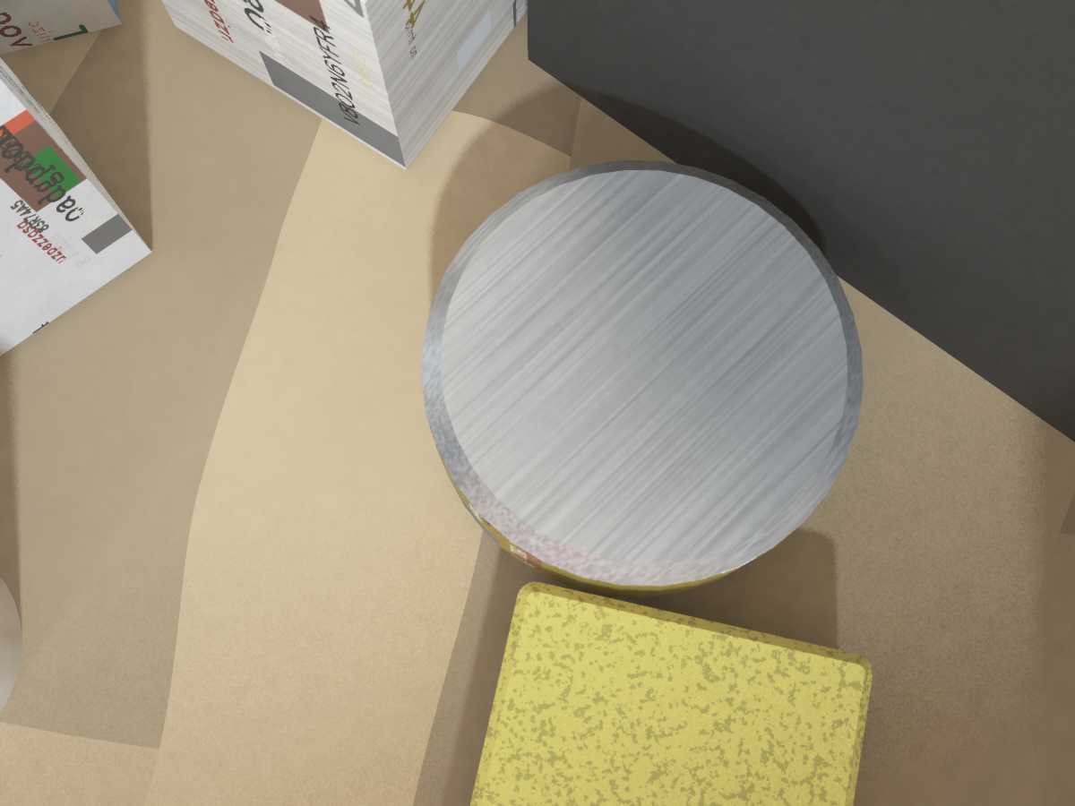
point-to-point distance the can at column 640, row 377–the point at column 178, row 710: 5 in.
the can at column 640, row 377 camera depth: 9 in.
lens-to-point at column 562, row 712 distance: 8 in.
